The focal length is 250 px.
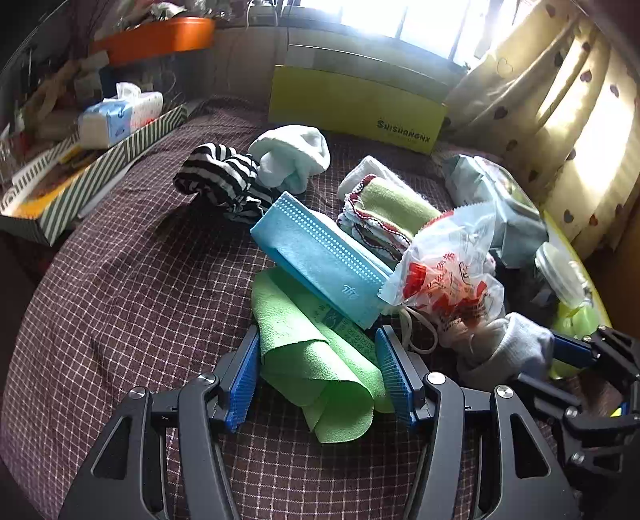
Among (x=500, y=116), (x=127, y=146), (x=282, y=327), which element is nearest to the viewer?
(x=282, y=327)

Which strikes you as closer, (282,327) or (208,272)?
(282,327)

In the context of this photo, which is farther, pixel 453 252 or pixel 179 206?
pixel 179 206

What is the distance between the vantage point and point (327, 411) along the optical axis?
9.4cm

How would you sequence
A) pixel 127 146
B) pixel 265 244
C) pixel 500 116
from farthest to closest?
1. pixel 500 116
2. pixel 127 146
3. pixel 265 244

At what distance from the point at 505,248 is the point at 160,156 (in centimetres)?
37.2

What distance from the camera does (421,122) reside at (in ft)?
1.038

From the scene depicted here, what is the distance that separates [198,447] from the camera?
4.6 cm

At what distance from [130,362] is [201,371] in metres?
0.043

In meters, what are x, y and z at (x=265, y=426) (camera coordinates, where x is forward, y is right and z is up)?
(0.097, -0.025, -0.074)

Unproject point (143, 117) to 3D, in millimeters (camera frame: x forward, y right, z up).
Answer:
(269, -287, 248)

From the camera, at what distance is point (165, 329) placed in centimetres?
11.4

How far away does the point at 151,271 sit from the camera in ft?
0.432

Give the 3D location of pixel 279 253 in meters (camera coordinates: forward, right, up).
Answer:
(0.130, -0.021, 0.008)

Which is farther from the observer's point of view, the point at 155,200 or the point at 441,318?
the point at 155,200

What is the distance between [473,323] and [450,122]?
0.578 meters

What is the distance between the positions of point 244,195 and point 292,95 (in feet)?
0.799

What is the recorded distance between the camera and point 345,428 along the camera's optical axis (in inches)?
3.54

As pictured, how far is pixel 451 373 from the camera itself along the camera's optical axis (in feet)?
0.415

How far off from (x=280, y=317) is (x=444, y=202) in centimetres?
24.3

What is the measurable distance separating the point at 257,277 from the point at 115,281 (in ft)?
0.326

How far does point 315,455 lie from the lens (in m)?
0.091

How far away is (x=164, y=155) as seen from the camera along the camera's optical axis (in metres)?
0.223
